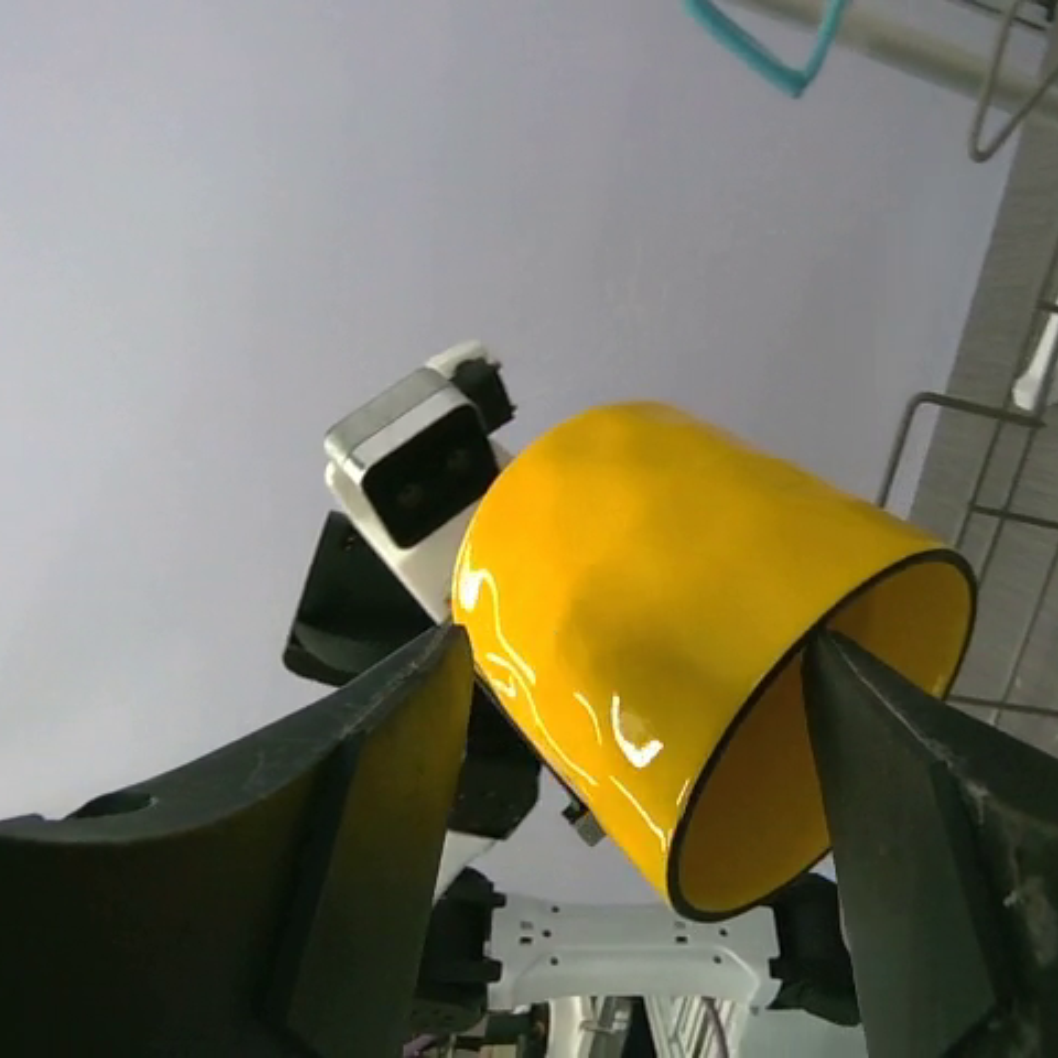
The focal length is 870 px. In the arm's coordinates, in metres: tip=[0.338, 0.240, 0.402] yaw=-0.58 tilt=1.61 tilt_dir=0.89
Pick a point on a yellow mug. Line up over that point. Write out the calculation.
Yellow mug: at (646, 571)
Going straight down, the gripper lands at: (634, 642)
Gap right in the image ~ 0.006 m
Gap up in the image ~ 0.011 m
Image right, in the arm's axes = (cos(yaw), sin(yaw)) = (cos(-0.58), sin(-0.58)) = (0.836, -0.548)
Image up, in the arm's axes = (-sin(yaw), cos(yaw)) = (0.548, 0.836)
Move = gap right * image right + gap up * image up = 0.006 * (0.836, -0.548) + 0.011 * (0.548, 0.836) = (0.011, 0.006) m
New position = tip + move = (0.338, 0.240) + (0.011, 0.006) = (0.349, 0.246) m
Length of the move = sqrt(0.011**2 + 0.006**2) = 0.013 m
Lined up already (within 0.02 m)? 0.013 < 0.02, so yes
